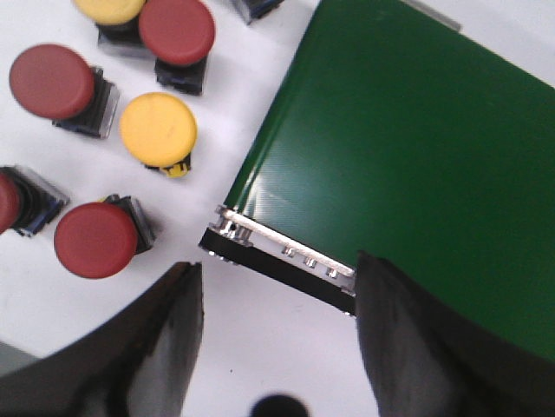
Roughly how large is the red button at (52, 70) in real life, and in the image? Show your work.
True size ≈ 3.7 cm
Opposite edges: (52, 44), (52, 118)
Size in pixels = 118 − 44 = 74 px
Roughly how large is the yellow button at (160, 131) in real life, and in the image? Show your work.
True size ≈ 3.8 cm
Opposite edges: (131, 102), (185, 156)
Size in pixels = √((185 − 131)² + (156 − 102)²) = 76 px
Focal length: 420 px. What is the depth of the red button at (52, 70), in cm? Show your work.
Depth = focal length × true size ÷ size in pixels = 420 × 3.7 ÷ 74 = 21.0 cm
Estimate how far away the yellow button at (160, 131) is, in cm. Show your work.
Depth = focal length × true size ÷ size in pixels = 420 × 3.8 ÷ 76 = 21.0 cm
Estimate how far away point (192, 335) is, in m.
0.11
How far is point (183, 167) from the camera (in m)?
0.25
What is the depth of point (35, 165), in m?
0.28
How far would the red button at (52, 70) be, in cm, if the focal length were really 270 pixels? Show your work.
Depth = focal length × true size ÷ size in pixels = 270 × 3.7 ÷ 74 = 13.5 cm
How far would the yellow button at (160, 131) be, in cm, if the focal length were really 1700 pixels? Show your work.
Depth = focal length × true size ÷ size in pixels = 1700 × 3.8 ÷ 76 = 85.0 cm
